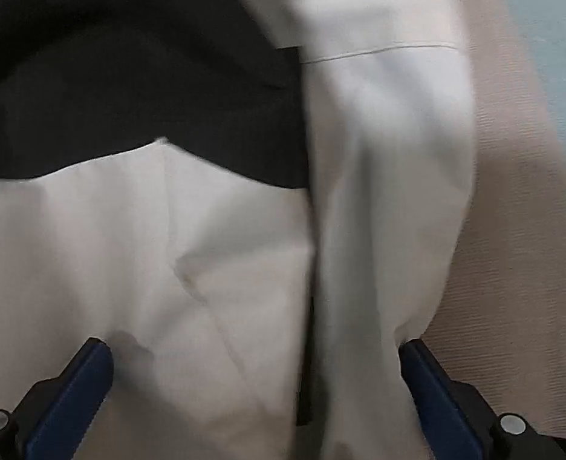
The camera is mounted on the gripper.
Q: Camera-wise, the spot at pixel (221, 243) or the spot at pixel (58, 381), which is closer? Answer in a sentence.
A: That would be the spot at pixel (58, 381).
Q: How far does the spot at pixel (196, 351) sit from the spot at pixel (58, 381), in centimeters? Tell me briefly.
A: About 4.2 centimetres.
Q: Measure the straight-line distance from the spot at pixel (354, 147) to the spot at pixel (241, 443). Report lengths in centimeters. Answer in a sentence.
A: It's about 9.3 centimetres.
